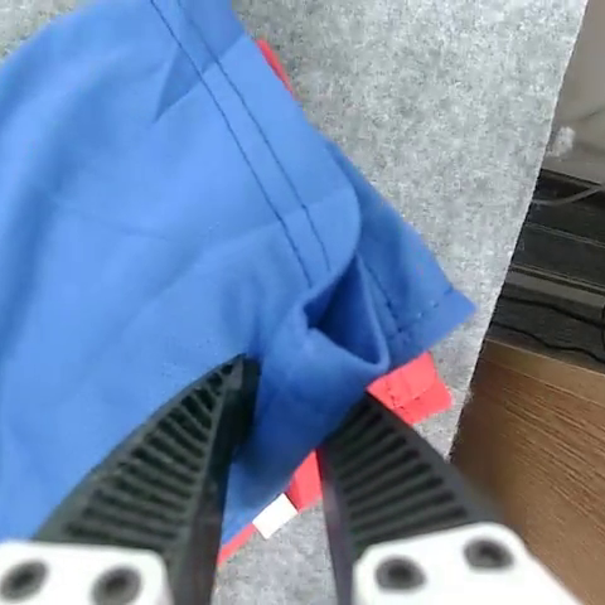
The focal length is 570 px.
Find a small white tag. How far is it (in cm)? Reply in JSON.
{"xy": [274, 517], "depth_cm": 20.2}
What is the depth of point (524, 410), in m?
0.34
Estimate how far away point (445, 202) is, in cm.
21.5
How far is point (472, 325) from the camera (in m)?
0.22
